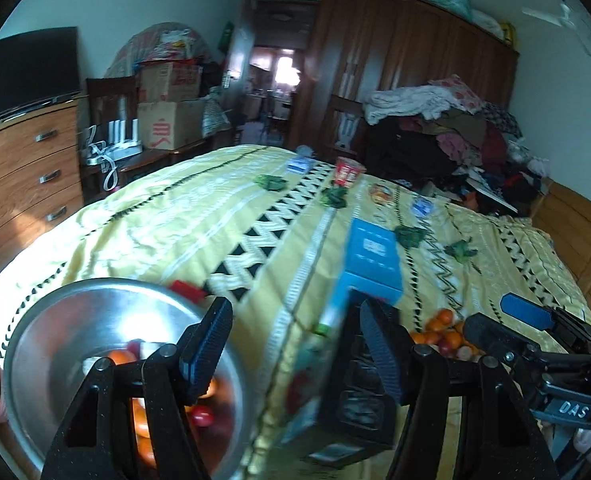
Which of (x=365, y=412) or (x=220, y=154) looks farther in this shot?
(x=220, y=154)

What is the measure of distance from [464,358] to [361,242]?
0.315 meters

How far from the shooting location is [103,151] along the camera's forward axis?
91.3 centimetres

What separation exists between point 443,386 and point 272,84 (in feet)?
17.232

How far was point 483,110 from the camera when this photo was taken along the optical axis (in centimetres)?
125.4

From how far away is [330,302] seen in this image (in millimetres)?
315

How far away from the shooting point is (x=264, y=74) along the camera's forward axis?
4.136 meters

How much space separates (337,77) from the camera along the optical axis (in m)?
1.667

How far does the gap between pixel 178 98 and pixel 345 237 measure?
57.07 inches

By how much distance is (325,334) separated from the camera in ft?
1.144

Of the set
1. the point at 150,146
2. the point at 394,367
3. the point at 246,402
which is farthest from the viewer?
the point at 150,146

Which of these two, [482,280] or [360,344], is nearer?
[360,344]

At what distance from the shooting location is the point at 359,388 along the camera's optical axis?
6.51 inches

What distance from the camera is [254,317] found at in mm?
357

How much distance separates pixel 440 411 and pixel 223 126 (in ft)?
6.992

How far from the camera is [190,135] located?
4.914 ft

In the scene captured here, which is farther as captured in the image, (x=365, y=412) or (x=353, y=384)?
(x=353, y=384)

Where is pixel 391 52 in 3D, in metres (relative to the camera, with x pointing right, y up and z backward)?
(0.771, 1.523, -1.444)

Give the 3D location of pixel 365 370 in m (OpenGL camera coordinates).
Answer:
(0.060, -0.113, -0.184)

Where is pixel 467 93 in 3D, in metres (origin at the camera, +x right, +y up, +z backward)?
(1.260, 1.083, -1.232)

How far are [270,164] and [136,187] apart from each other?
0.573 m

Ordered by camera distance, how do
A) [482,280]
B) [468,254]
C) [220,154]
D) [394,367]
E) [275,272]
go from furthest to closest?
[220,154] > [468,254] > [482,280] > [275,272] > [394,367]

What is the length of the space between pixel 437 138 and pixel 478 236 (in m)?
0.704
